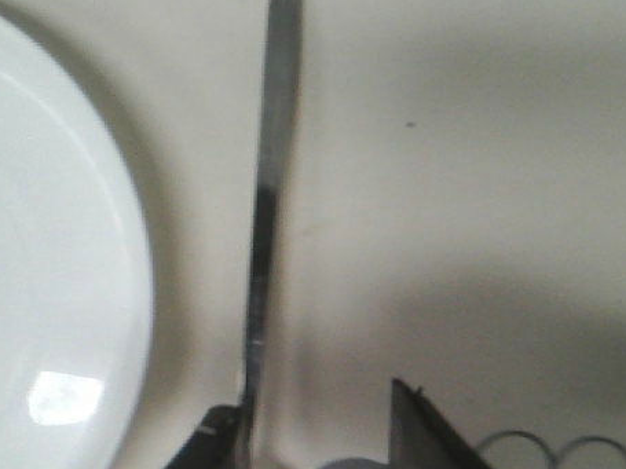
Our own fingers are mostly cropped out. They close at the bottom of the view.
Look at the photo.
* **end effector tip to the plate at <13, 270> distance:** 12.1 cm
